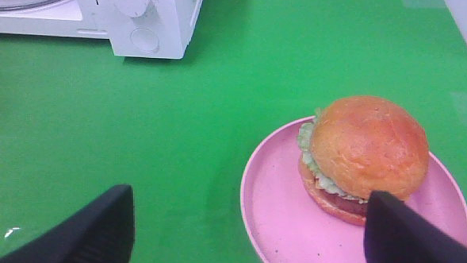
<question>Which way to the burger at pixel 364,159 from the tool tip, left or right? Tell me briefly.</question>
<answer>Right!</answer>
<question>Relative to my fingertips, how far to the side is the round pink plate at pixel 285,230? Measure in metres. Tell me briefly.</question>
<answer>About 0.034 m right.</answer>
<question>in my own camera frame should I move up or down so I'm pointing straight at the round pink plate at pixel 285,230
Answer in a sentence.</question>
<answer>Move the hand down.</answer>
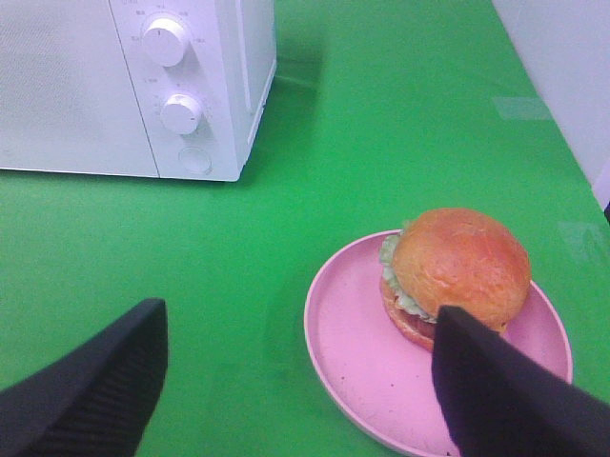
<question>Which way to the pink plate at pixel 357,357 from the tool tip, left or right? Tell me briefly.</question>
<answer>Right!</answer>
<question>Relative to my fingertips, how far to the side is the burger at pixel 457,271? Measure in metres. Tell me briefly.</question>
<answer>About 0.107 m right.</answer>
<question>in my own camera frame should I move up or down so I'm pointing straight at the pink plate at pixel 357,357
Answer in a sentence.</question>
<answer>Move the hand down.</answer>
